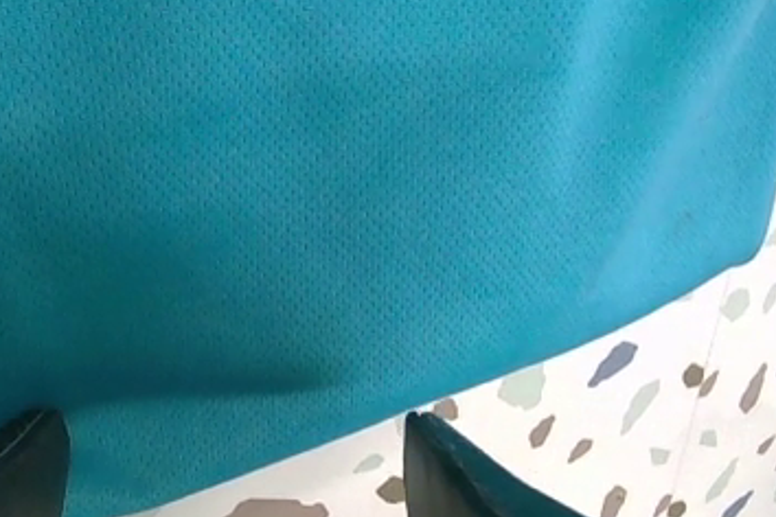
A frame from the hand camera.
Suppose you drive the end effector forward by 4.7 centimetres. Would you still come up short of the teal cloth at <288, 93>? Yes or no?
no
